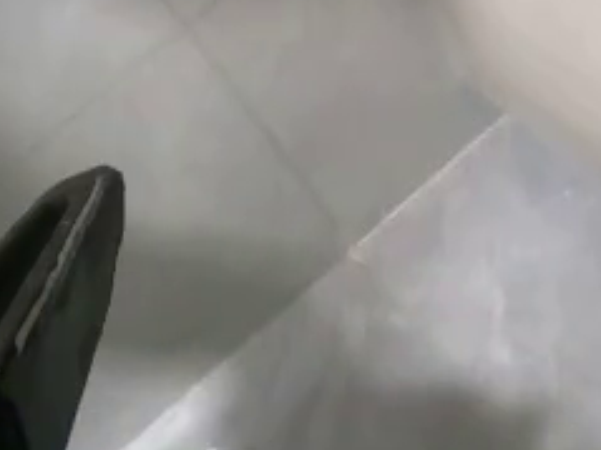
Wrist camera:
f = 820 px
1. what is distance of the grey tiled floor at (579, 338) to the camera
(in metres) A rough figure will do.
about 0.85 metres
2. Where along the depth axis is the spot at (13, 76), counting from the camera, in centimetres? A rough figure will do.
about 68 centimetres
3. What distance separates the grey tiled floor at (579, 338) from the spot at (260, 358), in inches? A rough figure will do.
about 16 inches
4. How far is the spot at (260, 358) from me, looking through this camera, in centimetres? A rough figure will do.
about 105 centimetres
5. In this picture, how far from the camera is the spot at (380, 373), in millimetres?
about 963 millimetres
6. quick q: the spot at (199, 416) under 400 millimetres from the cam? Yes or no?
no
